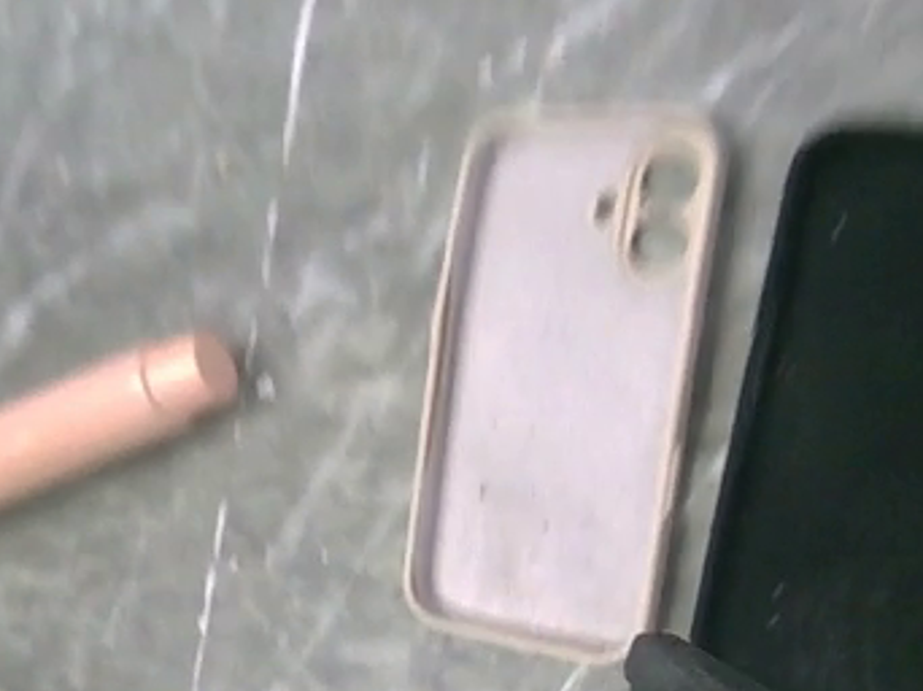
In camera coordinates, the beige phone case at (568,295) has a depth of 34.0 centimetres.
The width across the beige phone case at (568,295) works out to 7.9 centimetres.
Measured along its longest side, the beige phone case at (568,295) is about 15.6 centimetres.
